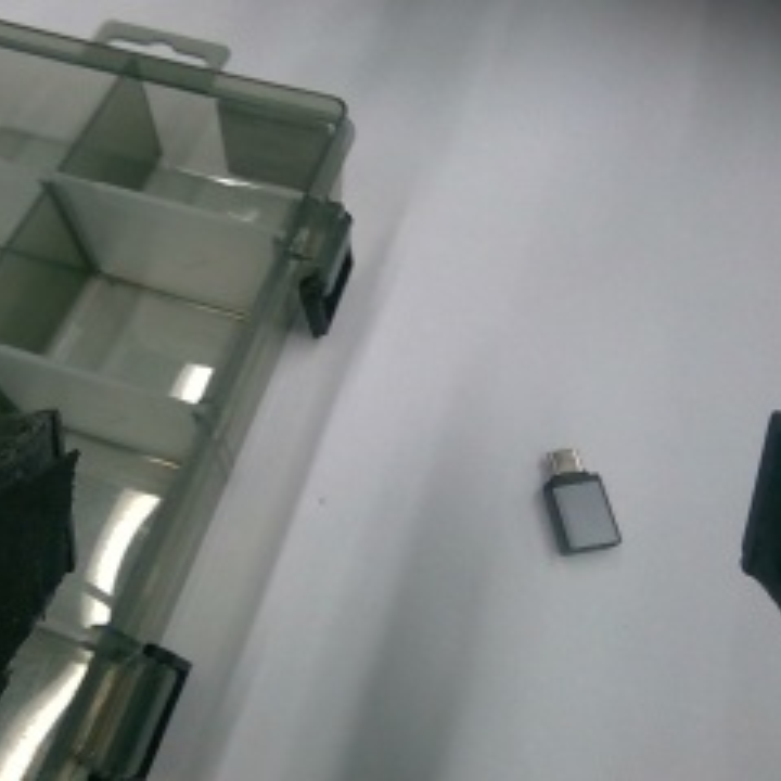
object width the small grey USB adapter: 0.015 m
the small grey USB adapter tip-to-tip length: 0.025 m
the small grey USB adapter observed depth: 0.174 m
